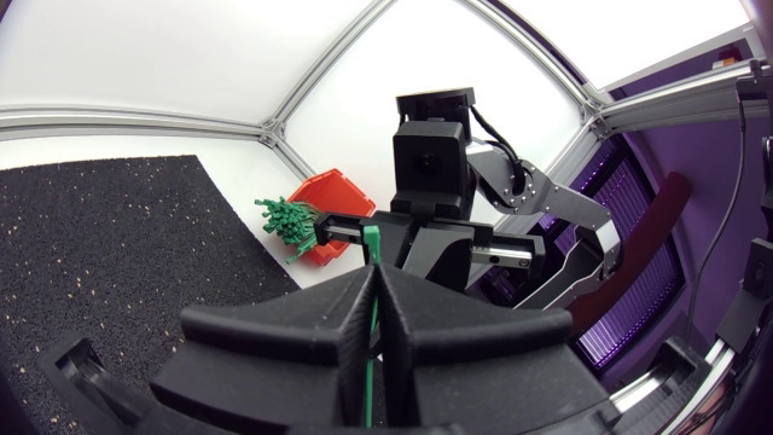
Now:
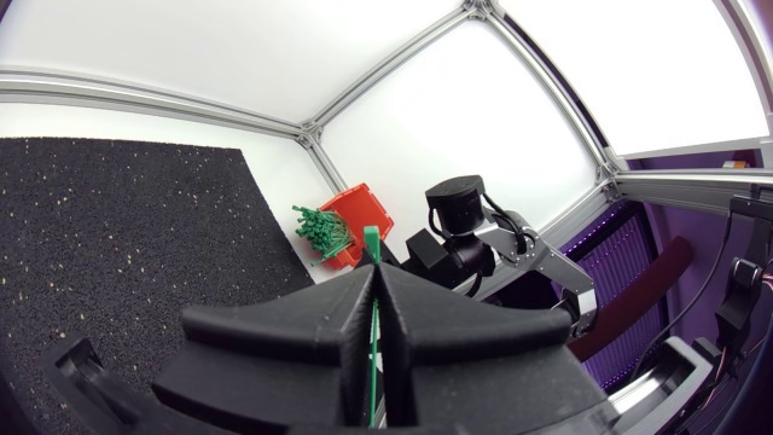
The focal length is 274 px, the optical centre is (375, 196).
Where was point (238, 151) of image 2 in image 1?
[193, 157]
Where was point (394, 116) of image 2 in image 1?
[355, 95]
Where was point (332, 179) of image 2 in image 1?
[302, 172]
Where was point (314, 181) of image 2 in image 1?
[284, 178]
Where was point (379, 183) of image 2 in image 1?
[353, 166]
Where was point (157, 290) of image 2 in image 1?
[110, 313]
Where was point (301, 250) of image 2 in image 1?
[273, 248]
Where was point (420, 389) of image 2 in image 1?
on the gripper
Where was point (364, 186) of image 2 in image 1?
[335, 172]
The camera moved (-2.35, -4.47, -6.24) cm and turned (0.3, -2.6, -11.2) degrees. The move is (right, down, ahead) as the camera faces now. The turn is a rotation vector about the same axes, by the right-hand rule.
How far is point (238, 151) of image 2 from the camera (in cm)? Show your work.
Same point in image 1: (193, 157)
Lens distortion: too large to triangulate
Estimated depth: about 53.6 cm
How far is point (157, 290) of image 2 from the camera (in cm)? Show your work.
Same point in image 1: (110, 313)
Lens distortion: too large to triangulate
Estimated depth: about 23.3 cm
